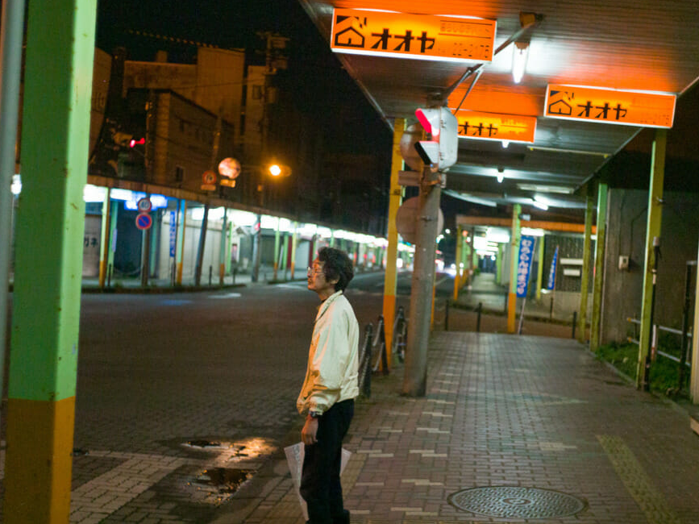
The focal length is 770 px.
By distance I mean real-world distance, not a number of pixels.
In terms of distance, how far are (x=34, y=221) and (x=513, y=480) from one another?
484 cm

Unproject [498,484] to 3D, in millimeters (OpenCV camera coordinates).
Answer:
(1307, 1954, 6650)

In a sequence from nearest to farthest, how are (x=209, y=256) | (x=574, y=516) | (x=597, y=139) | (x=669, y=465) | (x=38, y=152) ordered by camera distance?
(x=38, y=152) < (x=574, y=516) < (x=669, y=465) < (x=597, y=139) < (x=209, y=256)

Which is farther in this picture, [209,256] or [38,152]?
[209,256]

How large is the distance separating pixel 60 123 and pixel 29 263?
2.14 ft

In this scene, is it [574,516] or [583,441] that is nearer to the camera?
[574,516]

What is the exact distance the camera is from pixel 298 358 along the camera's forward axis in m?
15.4

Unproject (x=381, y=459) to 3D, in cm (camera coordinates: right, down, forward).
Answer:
(31, 193, 746)

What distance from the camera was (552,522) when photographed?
561 centimetres

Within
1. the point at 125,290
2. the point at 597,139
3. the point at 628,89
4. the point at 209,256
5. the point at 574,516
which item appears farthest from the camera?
the point at 209,256

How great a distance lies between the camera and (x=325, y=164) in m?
80.2

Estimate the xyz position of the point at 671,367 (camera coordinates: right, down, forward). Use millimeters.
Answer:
(5801, 1892, 13498)

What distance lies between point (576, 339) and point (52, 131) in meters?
20.1

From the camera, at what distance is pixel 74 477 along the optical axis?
6616mm

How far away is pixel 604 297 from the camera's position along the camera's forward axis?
17.9 meters

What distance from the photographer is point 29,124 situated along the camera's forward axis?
12.1ft

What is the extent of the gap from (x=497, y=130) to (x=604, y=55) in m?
3.36

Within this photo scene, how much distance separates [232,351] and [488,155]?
22.6ft

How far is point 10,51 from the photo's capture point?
3.63 m

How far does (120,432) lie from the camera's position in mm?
8483

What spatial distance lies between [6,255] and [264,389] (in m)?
8.33

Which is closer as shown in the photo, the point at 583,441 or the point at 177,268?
the point at 583,441

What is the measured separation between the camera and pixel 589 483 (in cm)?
673
